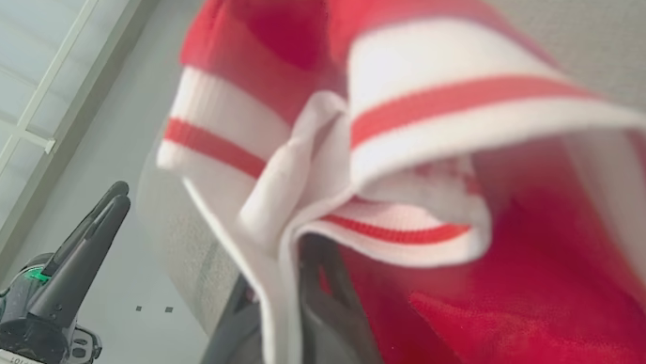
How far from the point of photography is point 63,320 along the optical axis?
25.7 cm

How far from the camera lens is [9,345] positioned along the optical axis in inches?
9.51

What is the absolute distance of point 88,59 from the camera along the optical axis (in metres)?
1.503

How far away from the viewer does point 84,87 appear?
1519 mm

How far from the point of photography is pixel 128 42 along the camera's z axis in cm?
151.8

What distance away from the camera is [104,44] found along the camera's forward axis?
1507 millimetres

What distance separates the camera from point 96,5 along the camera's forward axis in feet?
4.733

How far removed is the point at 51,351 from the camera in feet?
0.833

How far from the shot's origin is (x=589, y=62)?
0.209 metres
